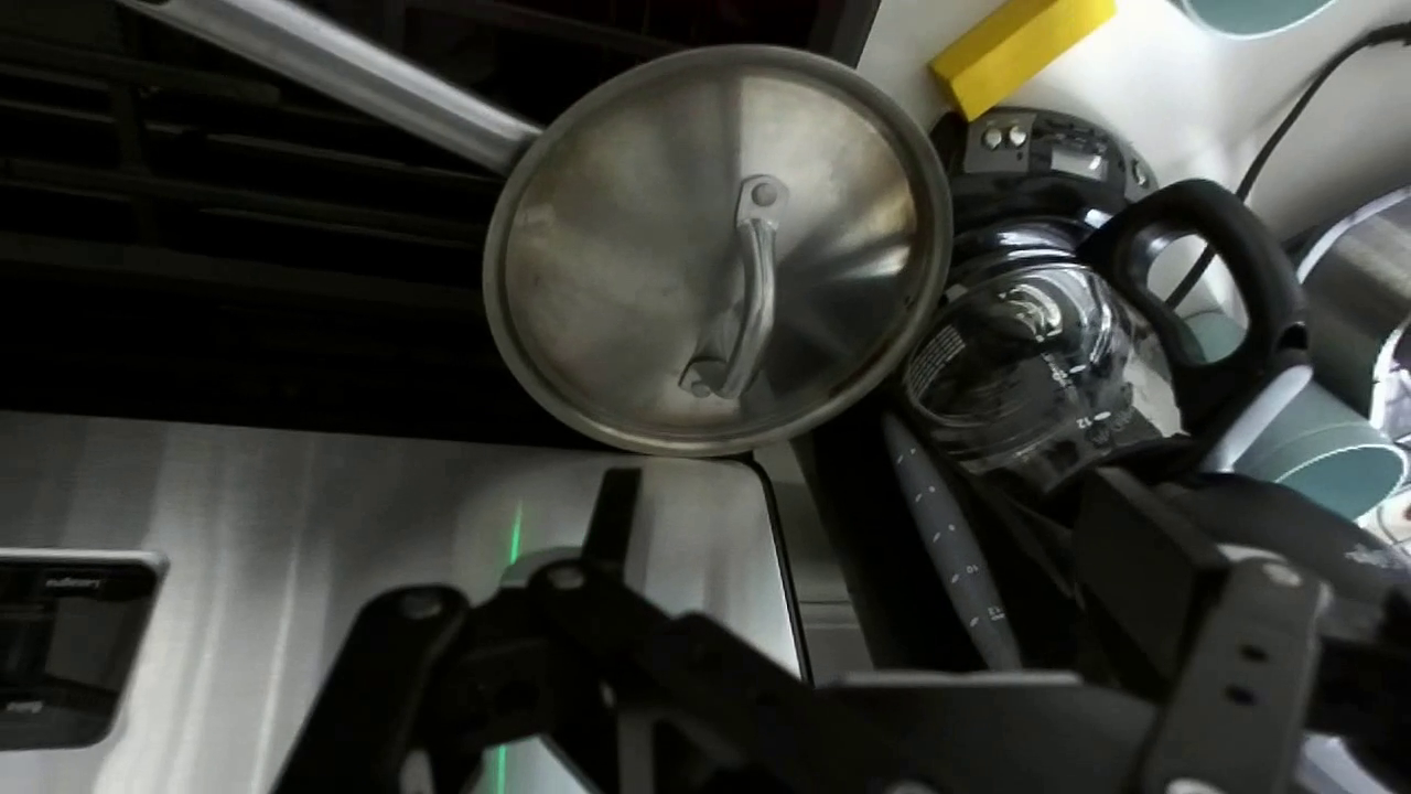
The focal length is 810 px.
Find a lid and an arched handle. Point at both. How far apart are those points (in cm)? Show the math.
Lid: pixel (661, 266), depth ≈ 31.6 cm
Arched handle: pixel (758, 304), depth ≈ 29.7 cm
Difference in the image plane ≈ 4.1 cm
Depth difference = 31.6 − 29.7 = 1.9 cm
Total distance = √(difference in the image plane² + depth difference²) = √(4.1² + 1.9²) = 4.5 cm
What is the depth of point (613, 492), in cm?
14.3
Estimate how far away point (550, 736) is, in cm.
11.6
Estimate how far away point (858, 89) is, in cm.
28.4
